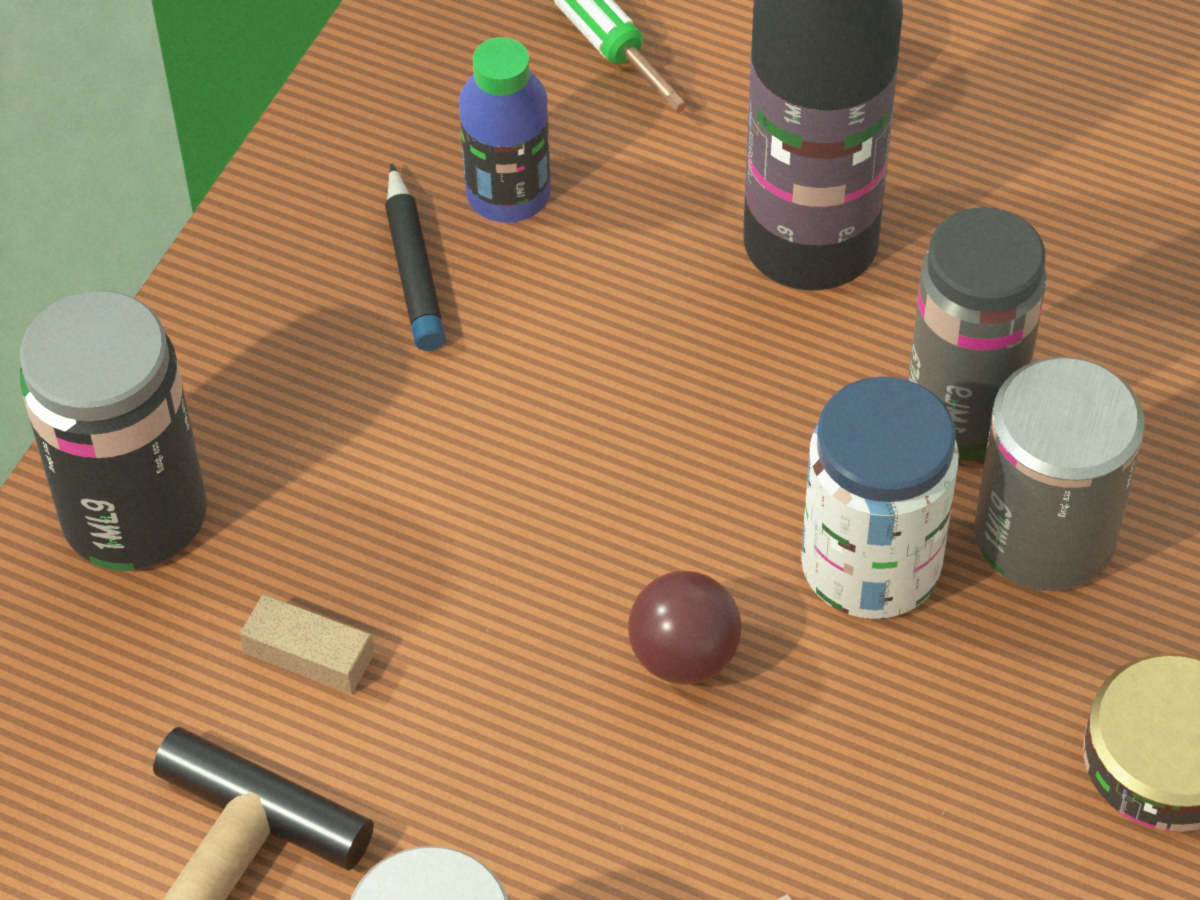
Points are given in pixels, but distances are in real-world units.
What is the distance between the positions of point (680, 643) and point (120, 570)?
0.299 m

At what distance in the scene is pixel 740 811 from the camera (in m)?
1.475

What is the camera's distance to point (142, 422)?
1.456 meters

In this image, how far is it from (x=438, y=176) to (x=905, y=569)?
388mm

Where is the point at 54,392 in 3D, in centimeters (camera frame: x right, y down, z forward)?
(-26.1, -2.8, 144.0)

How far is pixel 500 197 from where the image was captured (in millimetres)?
1669

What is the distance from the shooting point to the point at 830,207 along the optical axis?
1.599 metres

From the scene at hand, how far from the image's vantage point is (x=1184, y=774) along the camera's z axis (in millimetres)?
1444

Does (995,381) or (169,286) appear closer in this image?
(995,381)

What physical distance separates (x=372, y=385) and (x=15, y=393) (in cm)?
81.9

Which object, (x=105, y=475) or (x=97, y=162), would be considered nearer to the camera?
(x=105, y=475)

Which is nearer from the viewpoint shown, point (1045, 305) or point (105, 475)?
point (105, 475)

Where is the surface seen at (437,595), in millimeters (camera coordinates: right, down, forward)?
(-84, 75, 1548)

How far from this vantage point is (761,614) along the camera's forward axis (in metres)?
1.539

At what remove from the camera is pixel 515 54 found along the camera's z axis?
1.612 metres

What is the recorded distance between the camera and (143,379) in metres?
1.444

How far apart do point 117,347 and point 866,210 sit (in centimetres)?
41.7
